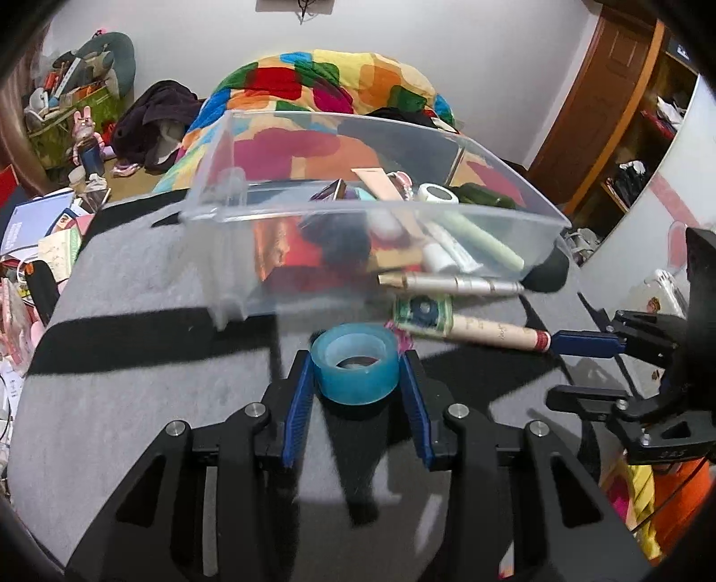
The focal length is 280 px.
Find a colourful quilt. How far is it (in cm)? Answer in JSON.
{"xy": [361, 83], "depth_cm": 66.9}
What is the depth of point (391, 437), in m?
0.119
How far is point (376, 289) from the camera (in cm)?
16.3
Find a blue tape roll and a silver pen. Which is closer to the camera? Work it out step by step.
Blue tape roll: at (354, 384), depth ≈ 10.8 cm
Silver pen: at (411, 281), depth ≈ 15.6 cm
Comparison: 10.8 < 15.6
Closer: blue tape roll
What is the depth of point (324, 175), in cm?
25.6
